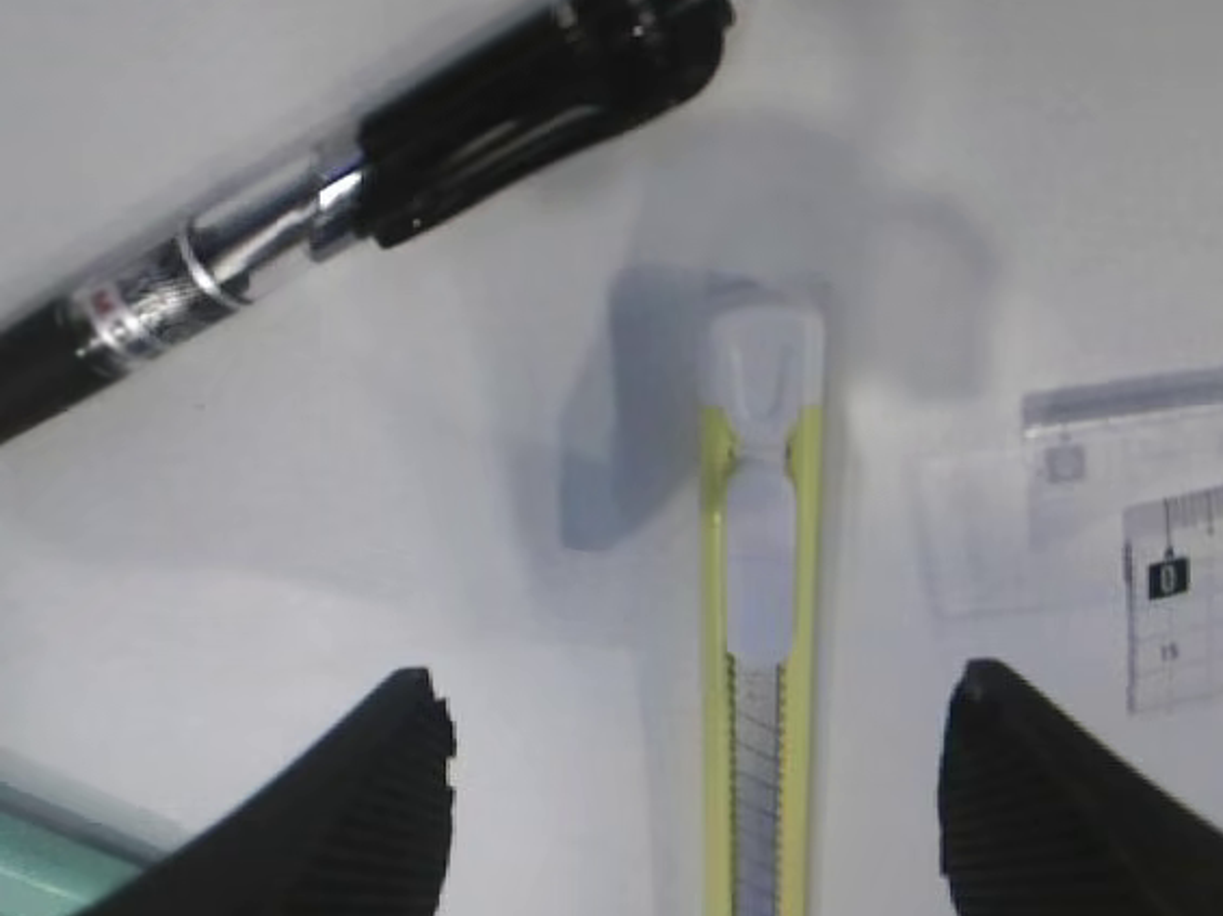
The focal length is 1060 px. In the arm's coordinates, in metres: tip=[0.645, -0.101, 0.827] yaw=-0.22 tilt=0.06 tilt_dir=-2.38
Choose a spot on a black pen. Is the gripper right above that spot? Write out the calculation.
Black pen: at (589, 68)
Where the gripper would land: (688, 591)
Offset right in the picture ≈ -0.010 m
Offset up in the picture ≈ 0.064 m
Picture right, in the arm's axes = (cos(yaw), sin(yaw)) = (cos(-0.22), sin(-0.22)) = (0.976, -0.218)
Picture up, in the arm's axes = (-sin(yaw), cos(yaw)) = (0.218, 0.976)
Move = offset right × picture right + offset up × picture up = -0.010 × (0.976, -0.218) + 0.064 × (0.218, 0.976) = (0.004, 0.065) m
Goal = tip + move = (0.645, -0.101) + (0.004, 0.065) = (0.649, -0.036) m
Length of the move = √(0.004² + 0.065²) = 0.065 m
Lined up (within 0.02 m)? 0.065 ≥ 0.02, so no
